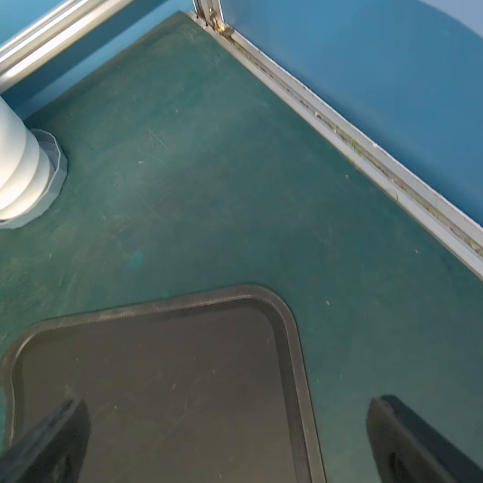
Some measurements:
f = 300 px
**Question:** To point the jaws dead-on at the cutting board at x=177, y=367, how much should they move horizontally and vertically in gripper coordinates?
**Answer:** 4.6 cm to the left / 12.4 cm down

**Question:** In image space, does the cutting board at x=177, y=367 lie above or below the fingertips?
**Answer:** above

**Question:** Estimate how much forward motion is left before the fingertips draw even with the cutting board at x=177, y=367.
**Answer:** 14.4 cm

